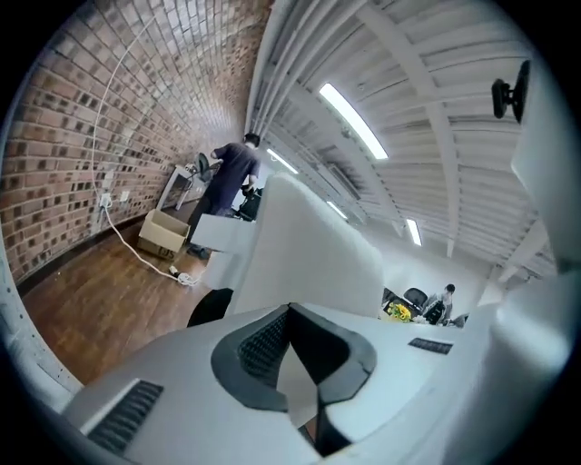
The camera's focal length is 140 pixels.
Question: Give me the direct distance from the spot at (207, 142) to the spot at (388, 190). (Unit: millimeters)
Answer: 3950 millimeters.

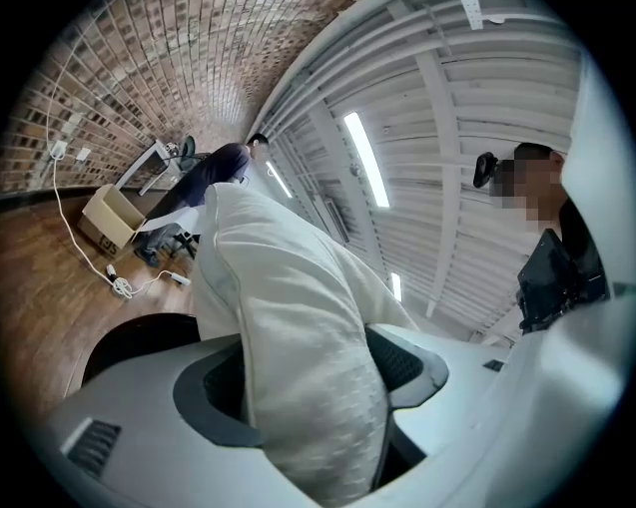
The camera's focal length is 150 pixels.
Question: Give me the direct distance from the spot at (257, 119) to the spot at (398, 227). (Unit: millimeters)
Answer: 3609 millimeters.

